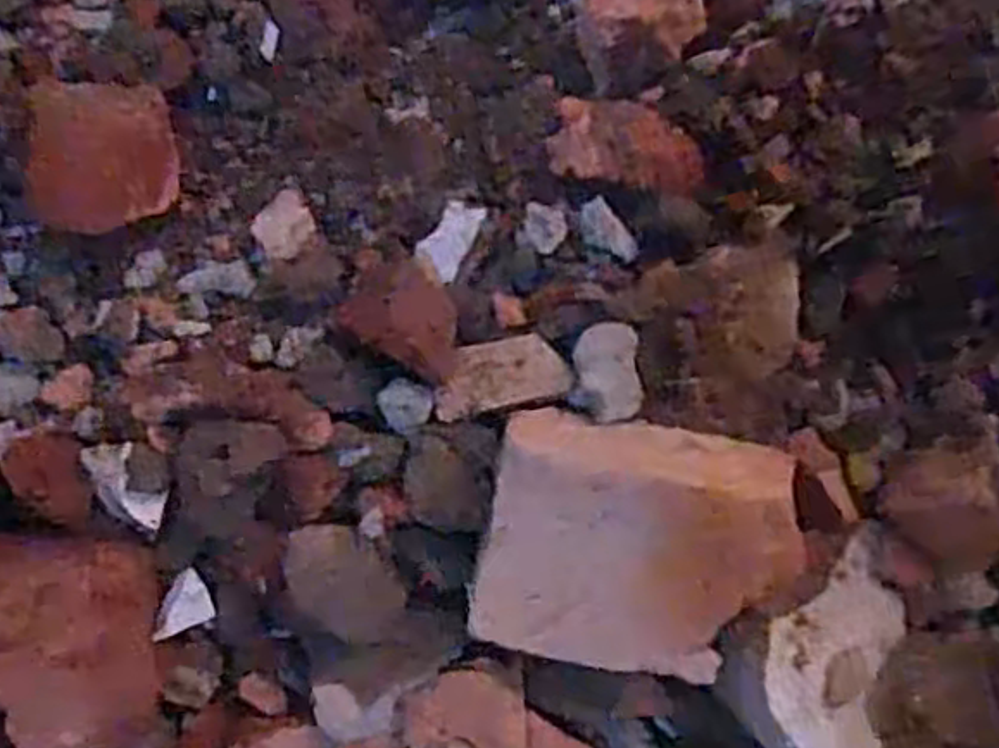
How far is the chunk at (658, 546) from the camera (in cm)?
43.5
